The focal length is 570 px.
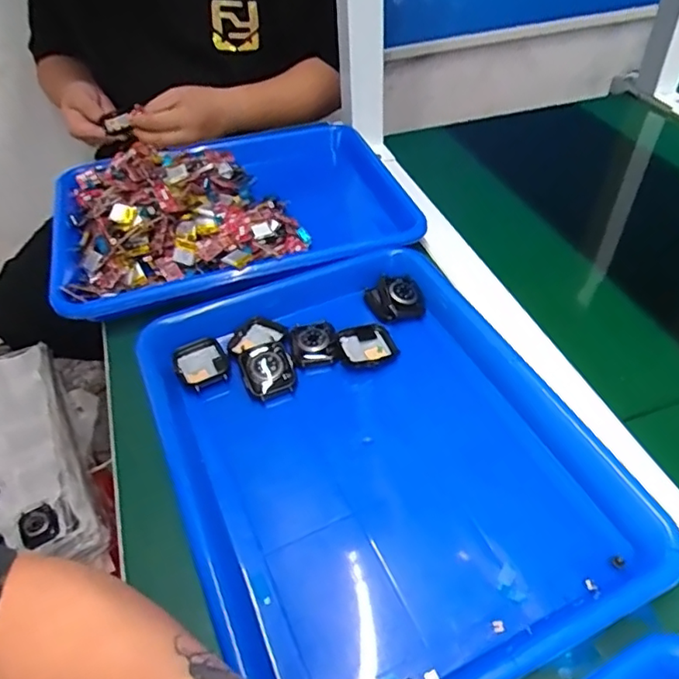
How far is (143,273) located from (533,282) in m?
0.680

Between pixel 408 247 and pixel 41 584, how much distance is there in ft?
1.205

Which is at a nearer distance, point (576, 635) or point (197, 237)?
point (576, 635)

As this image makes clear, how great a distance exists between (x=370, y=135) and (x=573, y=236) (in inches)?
16.80

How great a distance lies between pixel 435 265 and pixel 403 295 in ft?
0.223

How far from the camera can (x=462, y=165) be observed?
0.804m

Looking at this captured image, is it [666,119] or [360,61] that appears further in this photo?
[666,119]

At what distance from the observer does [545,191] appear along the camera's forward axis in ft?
2.827

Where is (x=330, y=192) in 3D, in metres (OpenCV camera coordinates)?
(-0.010, -0.177, 0.687)

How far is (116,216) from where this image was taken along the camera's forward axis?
1.732 feet

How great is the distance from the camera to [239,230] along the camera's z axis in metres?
0.513

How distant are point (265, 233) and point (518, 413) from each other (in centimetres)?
27.6

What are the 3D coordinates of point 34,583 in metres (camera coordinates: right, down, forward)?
(-0.152, 0.122, 0.290)

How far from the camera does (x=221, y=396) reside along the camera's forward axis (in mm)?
429

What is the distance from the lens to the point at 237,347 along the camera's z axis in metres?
0.450

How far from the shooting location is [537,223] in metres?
0.900

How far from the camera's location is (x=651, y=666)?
26.3 centimetres

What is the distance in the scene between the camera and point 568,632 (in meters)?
0.275

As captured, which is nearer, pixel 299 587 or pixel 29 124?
pixel 299 587

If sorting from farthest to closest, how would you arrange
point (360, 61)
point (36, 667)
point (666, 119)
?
point (666, 119) → point (360, 61) → point (36, 667)

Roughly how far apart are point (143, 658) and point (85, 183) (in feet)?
1.654

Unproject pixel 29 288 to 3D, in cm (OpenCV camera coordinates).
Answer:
(-48.0, -7.9, 90.8)

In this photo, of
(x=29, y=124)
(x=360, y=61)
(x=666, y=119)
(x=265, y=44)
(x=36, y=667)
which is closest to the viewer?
(x=36, y=667)
